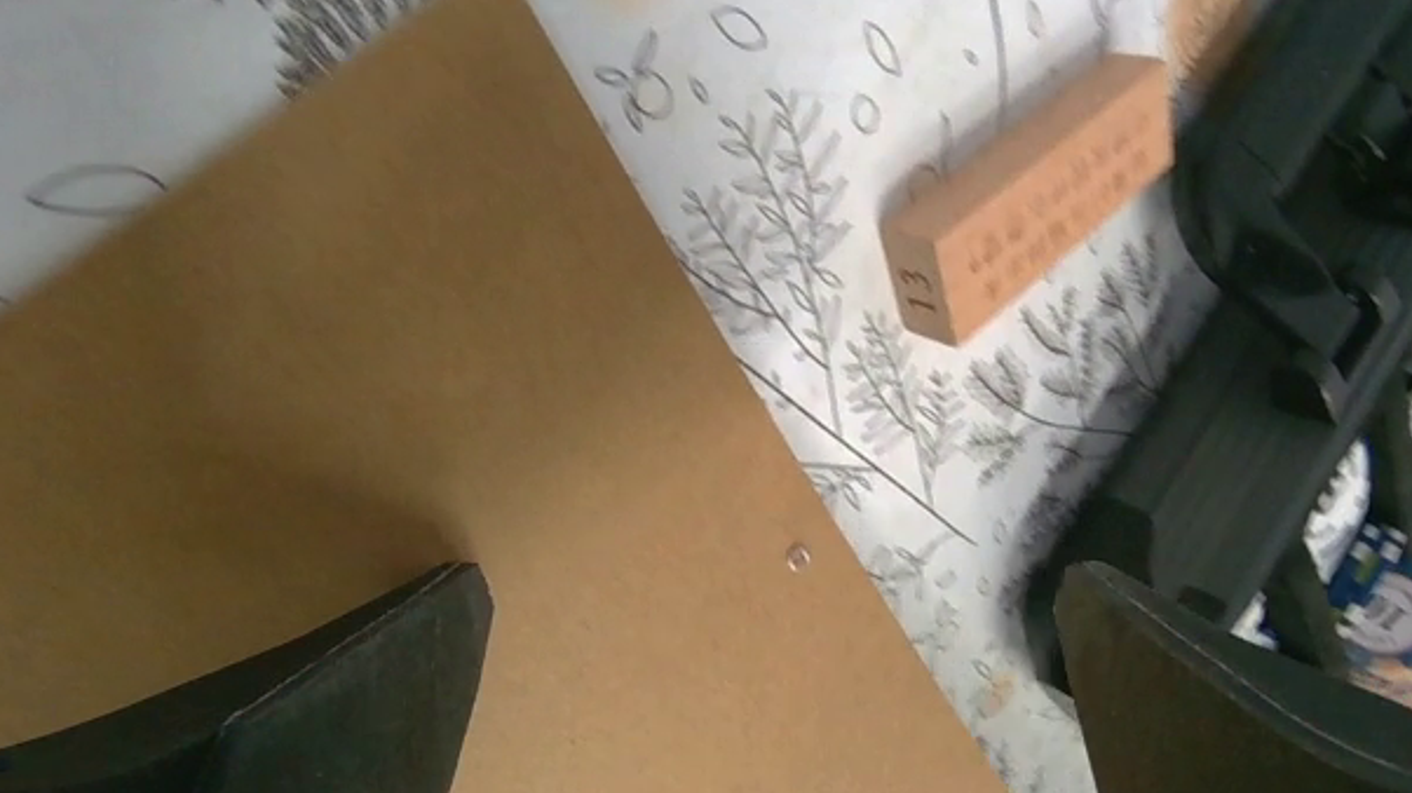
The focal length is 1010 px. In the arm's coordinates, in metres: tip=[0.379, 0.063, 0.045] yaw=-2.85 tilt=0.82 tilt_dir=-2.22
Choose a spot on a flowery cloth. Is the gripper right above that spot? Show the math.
Flowery cloth: at (55, 24)
Going straight down, the gripper lands at: (652, 498)
Error right in the image ~ -0.066 m
Error up in the image ~ 0.075 m
Image right, in the arm's axes = (cos(yaw), sin(yaw)) = (cos(-2.85), sin(-2.85)) = (-0.958, -0.287)
Image up, in the arm's axes = (-sin(yaw), cos(yaw)) = (0.287, -0.958)
Move = error right * image right + error up * image up = -0.066 * (-0.958, -0.287) + 0.075 * (0.287, -0.958) = (0.085, -0.053) m
Target = tip + move = (0.379, 0.063) + (0.085, -0.053) = (0.464, 0.010) m
Distance to move = sqrt(0.085**2 + (-0.053)**2) = 0.100 m
Lined up (within 0.02 m)? 0.100 >= 0.02, so no
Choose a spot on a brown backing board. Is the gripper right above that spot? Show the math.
Brown backing board: at (378, 367)
Going straight down, the gripper lands at: (652, 498)
Error right in the image ~ -0.040 m
Error up in the image ~ 0.033 m
Image right, in the arm's axes = (cos(yaw), sin(yaw)) = (cos(-2.85), sin(-2.85)) = (-0.958, -0.287)
Image up, in the arm's axes = (-sin(yaw), cos(yaw)) = (0.287, -0.958)
Move = error right * image right + error up * image up = -0.040 * (-0.958, -0.287) + 0.033 * (0.287, -0.958) = (0.048, -0.020) m
Target = tip + move = (0.379, 0.063) + (0.048, -0.020) = (0.427, 0.043) m
Distance to move = sqrt(0.048**2 + (-0.020)**2) = 0.052 m
Lined up (within 0.02 m)? 0.052 >= 0.02, so no
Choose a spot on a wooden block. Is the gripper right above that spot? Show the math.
Wooden block: at (993, 224)
Going straight down, the gripper lands at: (652, 498)
Error right in the image ~ 0.072 m
Error up in the image ~ 0.038 m
Image right, in the arm's axes = (cos(yaw), sin(yaw)) = (cos(-2.85), sin(-2.85)) = (-0.958, -0.287)
Image up, in the arm's axes = (-sin(yaw), cos(yaw)) = (0.287, -0.958)
Move = error right * image right + error up * image up = 0.072 * (-0.958, -0.287) + 0.038 * (0.287, -0.958) = (-0.058, -0.057) m
Target = tip + move = (0.379, 0.063) + (-0.058, -0.057) = (0.321, 0.006) m
Distance to move = sqrt((-0.058)**2 + (-0.057)**2) = 0.081 m
Lined up (within 0.02 m)? 0.081 >= 0.02, so no
